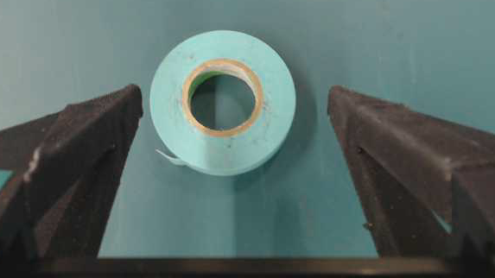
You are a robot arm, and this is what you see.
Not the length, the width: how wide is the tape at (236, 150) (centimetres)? around 5.2 cm
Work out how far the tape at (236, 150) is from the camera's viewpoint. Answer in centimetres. around 19.8 cm
